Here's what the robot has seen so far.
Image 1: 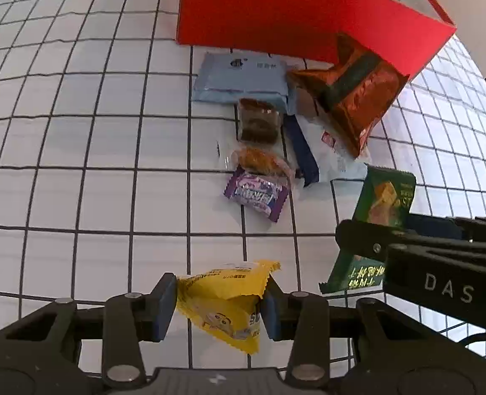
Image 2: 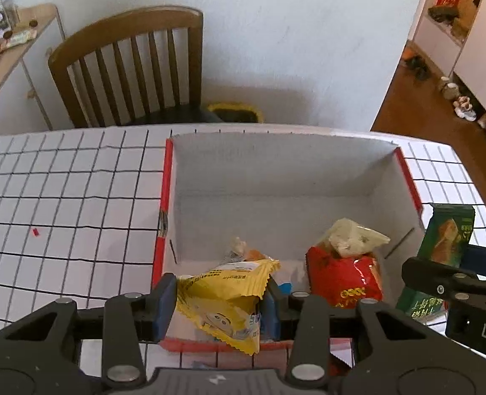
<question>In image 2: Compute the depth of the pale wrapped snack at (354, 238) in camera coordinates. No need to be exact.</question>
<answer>0.34 m</answer>
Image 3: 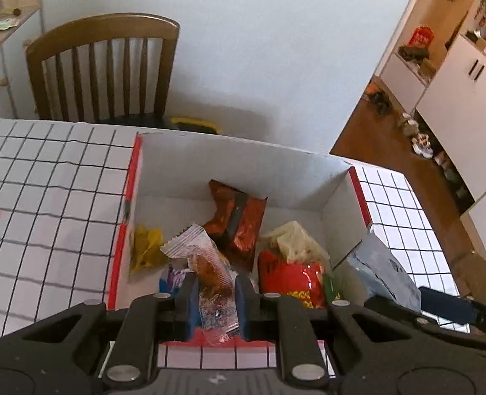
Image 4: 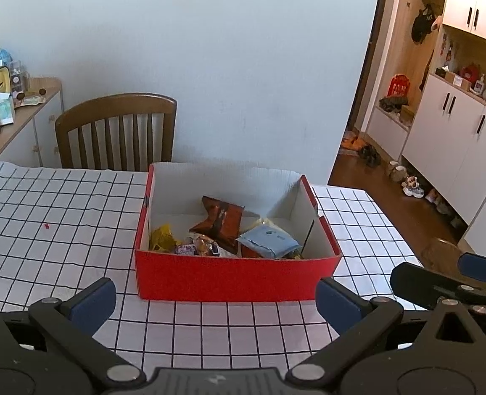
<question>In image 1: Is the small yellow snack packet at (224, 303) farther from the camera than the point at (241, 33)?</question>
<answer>No</answer>
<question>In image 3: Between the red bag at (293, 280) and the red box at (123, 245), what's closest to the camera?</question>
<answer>The red box</answer>
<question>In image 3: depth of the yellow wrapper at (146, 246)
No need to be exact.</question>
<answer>0.34 m</answer>
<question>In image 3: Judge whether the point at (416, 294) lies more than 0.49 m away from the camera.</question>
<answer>No</answer>
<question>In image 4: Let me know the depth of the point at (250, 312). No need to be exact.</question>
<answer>0.44 m</answer>
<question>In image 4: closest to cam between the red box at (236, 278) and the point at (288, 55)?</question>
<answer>The red box at (236, 278)</answer>
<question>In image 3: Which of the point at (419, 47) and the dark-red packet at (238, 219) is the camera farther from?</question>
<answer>The point at (419, 47)</answer>
